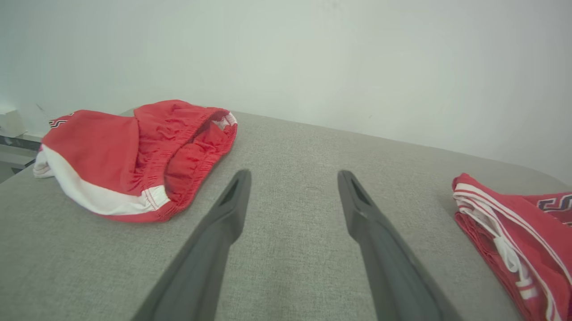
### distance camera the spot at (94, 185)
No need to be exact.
0.20 meters from the camera.

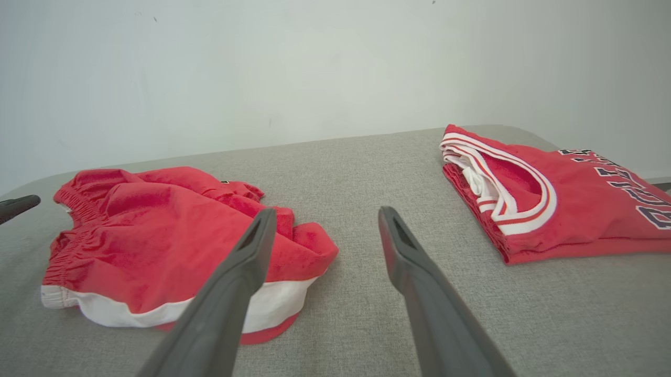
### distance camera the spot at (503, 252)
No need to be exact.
0.20 meters from the camera.

